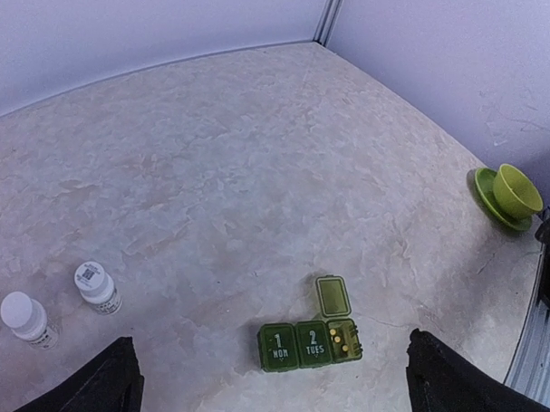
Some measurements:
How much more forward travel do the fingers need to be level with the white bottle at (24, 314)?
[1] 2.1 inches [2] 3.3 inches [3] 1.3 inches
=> [1] 2.1 inches
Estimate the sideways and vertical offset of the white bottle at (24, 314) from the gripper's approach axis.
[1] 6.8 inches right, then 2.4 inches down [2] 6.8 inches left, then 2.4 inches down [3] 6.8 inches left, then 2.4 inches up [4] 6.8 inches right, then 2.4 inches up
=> [2] 6.8 inches left, then 2.4 inches down
